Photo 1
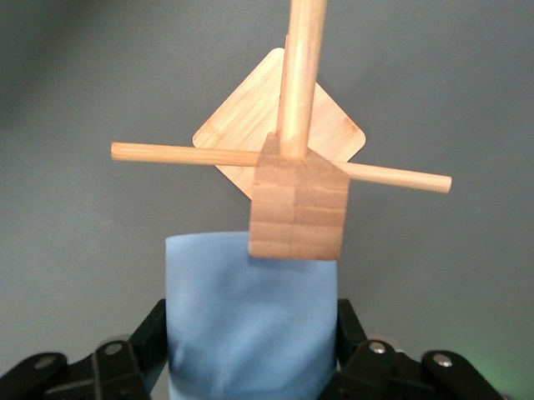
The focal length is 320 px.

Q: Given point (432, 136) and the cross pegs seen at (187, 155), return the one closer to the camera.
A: cross pegs seen at (187, 155)
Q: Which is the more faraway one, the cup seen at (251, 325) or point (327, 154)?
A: point (327, 154)
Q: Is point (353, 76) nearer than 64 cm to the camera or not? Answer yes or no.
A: Yes
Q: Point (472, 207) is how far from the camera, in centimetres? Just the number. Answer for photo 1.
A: 43.8
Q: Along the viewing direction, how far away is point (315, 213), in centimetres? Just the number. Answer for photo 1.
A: 8.6
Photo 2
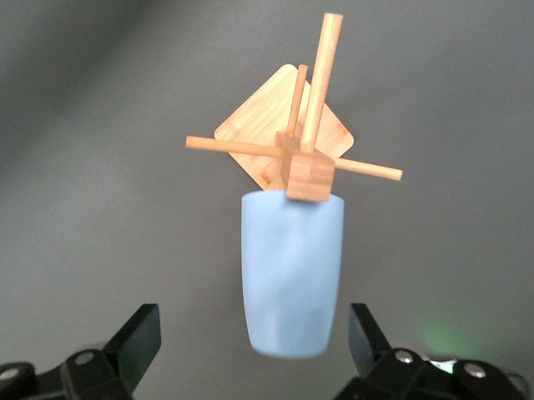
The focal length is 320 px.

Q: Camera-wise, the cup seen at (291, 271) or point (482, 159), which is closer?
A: cup seen at (291, 271)
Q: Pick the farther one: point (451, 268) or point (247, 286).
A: point (451, 268)
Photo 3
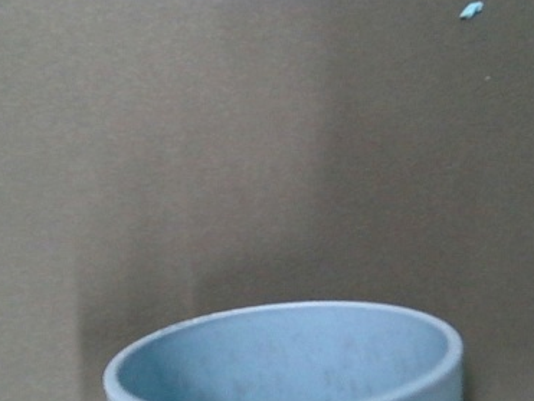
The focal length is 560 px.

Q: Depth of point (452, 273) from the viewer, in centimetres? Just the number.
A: 16.2
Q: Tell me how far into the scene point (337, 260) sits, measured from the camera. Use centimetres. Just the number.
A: 16.4
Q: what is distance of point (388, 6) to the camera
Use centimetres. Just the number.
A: 16.8
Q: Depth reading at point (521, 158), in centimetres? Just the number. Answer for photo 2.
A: 52.6
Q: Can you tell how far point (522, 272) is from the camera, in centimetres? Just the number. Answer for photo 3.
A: 16.1
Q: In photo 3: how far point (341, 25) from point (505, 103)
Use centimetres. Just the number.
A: 5.4
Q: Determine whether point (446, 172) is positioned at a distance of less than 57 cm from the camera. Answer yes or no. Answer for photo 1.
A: Yes
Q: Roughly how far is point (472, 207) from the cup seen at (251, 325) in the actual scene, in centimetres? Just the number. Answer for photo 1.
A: 43.7
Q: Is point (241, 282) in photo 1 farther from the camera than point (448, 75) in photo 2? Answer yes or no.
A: No
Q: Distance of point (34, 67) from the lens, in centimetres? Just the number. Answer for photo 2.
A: 48.5
